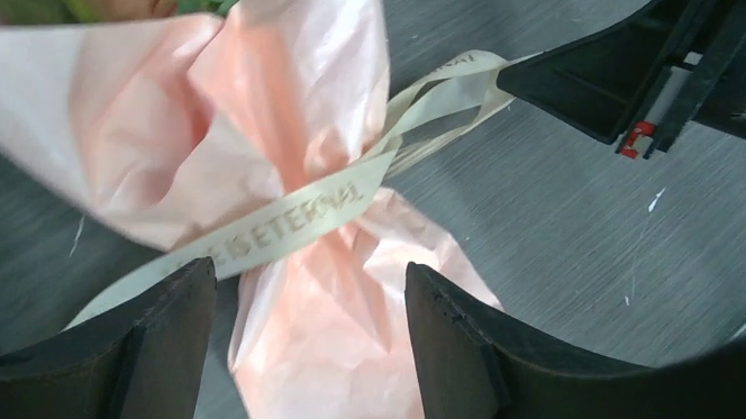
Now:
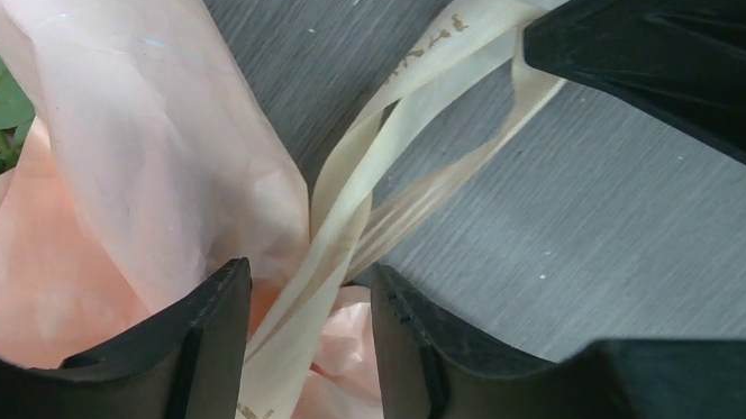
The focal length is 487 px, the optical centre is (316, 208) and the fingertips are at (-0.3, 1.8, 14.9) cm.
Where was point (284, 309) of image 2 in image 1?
[369, 156]
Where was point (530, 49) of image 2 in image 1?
[501, 79]
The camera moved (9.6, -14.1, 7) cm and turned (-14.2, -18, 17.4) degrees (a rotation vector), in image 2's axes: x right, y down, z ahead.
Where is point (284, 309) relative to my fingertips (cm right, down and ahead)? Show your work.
In image 1: (369, 156)
Lens distortion: small
Corrected for the turn = (369, 156) rotated by (14.2, 18, -17.4) degrees = (501, -23)
Disparity in y = -23 - 309 = -332 px
Pixels from centre = -23 - 208 = -231 px
Depth = (focal length · move down - pixels from centre · move ahead) / disparity = (487 · (-14.1) - (-231) · 7) / (-332) = (-6866.7 - (-1617)) / (-332) = -5249.7 / (-332) = 15.8 cm
Right of the camera = (x - centre x) · depth / focal length = (284 - 316) · 15.8 / 487 = -1.0 cm
Down from the camera = (y - centre y) · depth / focal length = (309 - 208) · 15.8 / 487 = 3.3 cm
Offset = (right, down, depth) - fingertips = (-1.0, 3.3, 15.8) - (-0.3, 1.8, 14.9) = (-0.7, 1.5, 0.9) cm
Between the fingers? maybe
